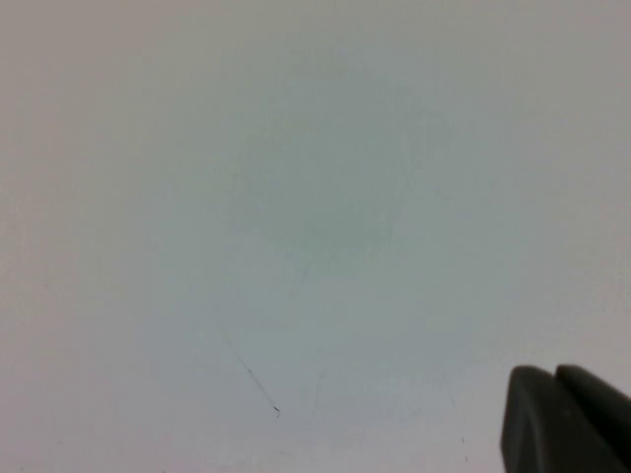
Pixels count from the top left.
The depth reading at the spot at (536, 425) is 3.6 inches.
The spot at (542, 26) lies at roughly 10.8 inches from the camera.
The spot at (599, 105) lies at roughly 10.8 inches from the camera.
